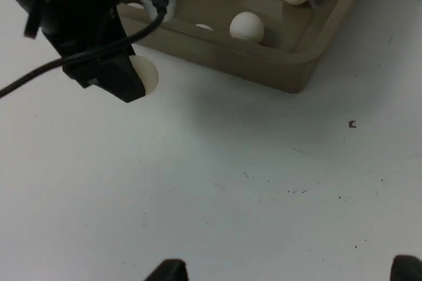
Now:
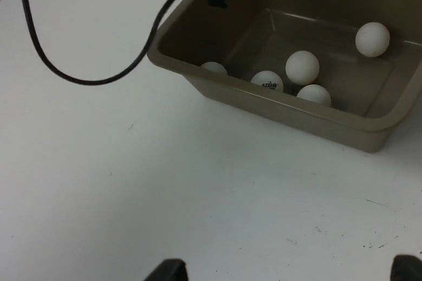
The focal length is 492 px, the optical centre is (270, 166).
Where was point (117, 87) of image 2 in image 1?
hidden
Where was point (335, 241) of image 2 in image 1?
[261, 186]
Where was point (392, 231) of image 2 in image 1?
[315, 177]
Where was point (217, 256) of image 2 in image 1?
[145, 198]
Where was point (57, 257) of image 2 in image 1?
out of view
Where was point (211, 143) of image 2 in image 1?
hidden
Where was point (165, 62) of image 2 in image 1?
out of view
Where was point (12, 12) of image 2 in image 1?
out of view
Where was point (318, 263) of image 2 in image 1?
[244, 206]
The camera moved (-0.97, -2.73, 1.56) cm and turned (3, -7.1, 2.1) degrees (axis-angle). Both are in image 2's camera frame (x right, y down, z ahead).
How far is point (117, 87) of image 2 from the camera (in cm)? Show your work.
Same point in image 1: hidden, so can't triangulate
Depth ≈ 66.2 cm
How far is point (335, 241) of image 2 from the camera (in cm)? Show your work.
Same point in image 1: (261, 186)
Lens distortion: small
Corrected for the turn = (261, 186) rotated by (-3, 7.1, -2.1) degrees = (323, 211)
Parallax in y = 211 − 241 = -30 px
Pixels from centre = 211 − 166 = 45 px
Depth = (focal length × move down − pixels from centre × move ahead) ÷ parallax = (492 × (-2.73) − 45 × 1.56) ÷ (-30) = (-1343.16 − 70.2) ÷ (-30) = -1413.36 ÷ (-30) = 47.1 cm
